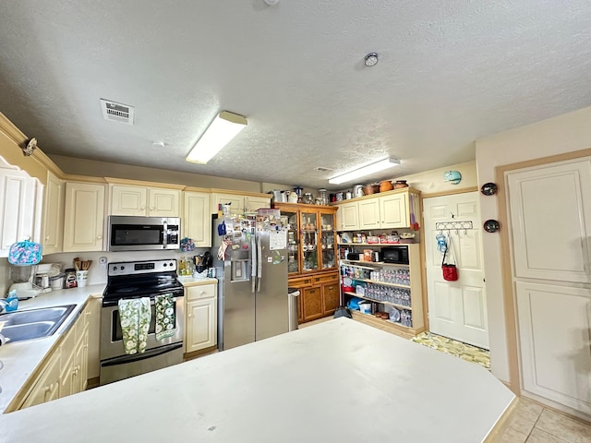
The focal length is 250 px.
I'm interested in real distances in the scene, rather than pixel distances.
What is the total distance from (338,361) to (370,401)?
0.85ft

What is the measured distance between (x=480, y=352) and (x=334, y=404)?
343 centimetres

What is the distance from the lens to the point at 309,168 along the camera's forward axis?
11.6 ft

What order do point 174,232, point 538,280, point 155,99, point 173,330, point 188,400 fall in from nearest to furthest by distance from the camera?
point 188,400, point 155,99, point 538,280, point 173,330, point 174,232

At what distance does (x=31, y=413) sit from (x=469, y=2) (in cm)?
217

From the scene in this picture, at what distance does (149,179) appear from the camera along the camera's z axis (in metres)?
3.45

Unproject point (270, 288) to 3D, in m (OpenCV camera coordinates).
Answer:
(-0.35, 0.92, 3.41)

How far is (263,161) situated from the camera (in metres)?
3.17

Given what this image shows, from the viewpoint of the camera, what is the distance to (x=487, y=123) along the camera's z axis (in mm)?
2195

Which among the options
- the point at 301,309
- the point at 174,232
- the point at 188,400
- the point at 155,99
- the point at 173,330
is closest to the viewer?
the point at 188,400

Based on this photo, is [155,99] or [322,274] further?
[322,274]

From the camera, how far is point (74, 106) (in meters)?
1.84

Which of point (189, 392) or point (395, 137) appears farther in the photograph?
point (395, 137)

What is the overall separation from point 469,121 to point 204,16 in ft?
7.22

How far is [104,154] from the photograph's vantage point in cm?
288

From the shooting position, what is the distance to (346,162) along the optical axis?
3.29m

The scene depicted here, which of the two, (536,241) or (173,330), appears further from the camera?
(173,330)

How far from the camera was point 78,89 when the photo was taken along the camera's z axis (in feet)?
5.37

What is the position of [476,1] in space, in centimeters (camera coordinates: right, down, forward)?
(80, -97, 109)

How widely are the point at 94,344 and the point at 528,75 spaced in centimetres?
418

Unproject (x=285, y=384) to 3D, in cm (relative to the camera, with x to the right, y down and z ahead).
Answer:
(-3, 55, 83)

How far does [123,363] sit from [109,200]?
5.92 ft

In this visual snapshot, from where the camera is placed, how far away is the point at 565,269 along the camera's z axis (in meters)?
2.01
